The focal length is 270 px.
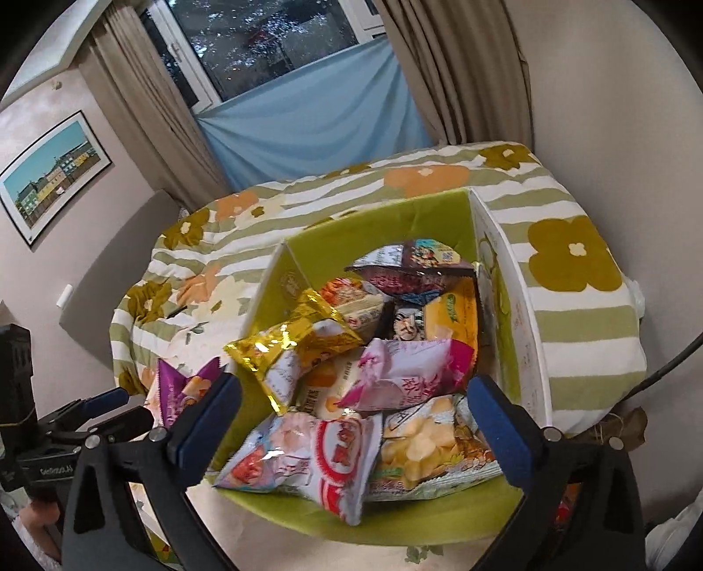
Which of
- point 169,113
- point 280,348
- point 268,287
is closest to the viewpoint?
point 280,348

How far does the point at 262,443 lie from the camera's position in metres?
0.17

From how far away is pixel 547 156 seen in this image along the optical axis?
823mm

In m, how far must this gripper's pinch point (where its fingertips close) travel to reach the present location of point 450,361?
0.09

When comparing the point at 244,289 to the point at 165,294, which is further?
the point at 165,294

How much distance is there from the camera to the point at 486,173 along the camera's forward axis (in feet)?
2.48

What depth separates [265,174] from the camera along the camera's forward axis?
4.931 ft

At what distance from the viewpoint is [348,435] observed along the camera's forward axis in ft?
0.58

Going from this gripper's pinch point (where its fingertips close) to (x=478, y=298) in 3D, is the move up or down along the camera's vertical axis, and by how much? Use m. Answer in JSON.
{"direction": "up", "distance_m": 0.038}

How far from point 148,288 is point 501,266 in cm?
135.6

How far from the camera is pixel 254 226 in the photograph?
1047mm

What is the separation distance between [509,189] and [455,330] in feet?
2.35

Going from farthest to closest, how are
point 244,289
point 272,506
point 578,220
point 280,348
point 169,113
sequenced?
point 169,113
point 244,289
point 578,220
point 280,348
point 272,506

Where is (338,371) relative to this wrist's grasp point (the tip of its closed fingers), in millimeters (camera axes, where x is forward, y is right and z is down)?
(134, -15, 35)

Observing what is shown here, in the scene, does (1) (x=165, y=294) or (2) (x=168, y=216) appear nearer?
(1) (x=165, y=294)

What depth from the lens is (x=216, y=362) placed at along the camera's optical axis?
0.34 m

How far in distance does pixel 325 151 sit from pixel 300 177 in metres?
0.24

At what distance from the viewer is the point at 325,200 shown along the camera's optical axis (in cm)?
98.9

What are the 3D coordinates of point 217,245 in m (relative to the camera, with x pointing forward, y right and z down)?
(1.155, -0.646, -0.262)

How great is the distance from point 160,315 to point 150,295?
0.491 feet

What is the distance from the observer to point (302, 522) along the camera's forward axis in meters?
0.13

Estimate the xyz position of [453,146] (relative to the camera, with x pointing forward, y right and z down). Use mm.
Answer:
(1017, 454, -693)

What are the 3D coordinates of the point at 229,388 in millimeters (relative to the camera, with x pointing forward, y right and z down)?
(97, -50, 36)

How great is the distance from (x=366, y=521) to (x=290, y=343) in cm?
15.5

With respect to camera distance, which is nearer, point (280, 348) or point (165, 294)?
point (280, 348)

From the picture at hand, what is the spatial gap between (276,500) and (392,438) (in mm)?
103

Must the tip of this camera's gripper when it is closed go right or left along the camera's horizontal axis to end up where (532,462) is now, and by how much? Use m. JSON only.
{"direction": "right", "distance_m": 0.051}
